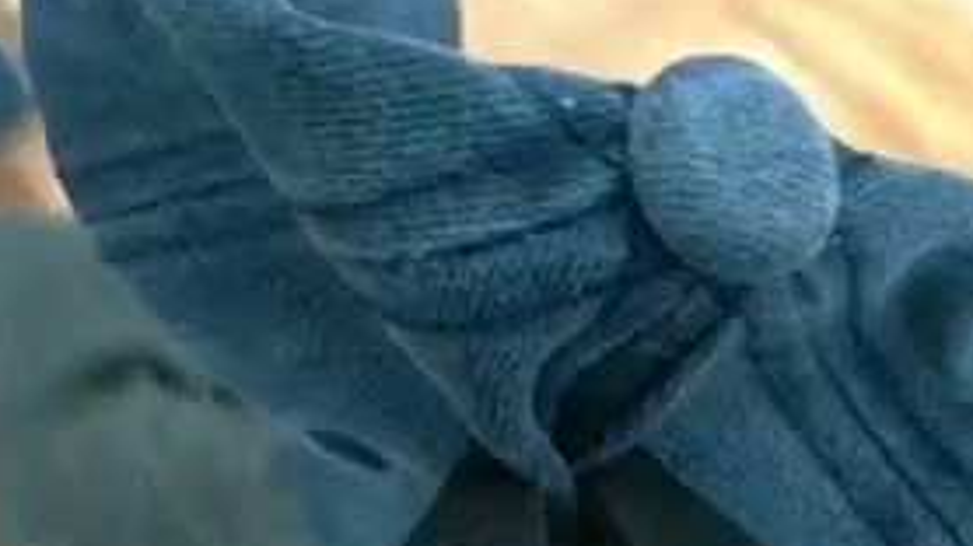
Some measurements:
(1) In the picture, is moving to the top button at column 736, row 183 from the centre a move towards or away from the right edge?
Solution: Towards
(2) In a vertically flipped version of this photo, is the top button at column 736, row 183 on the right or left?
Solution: Right
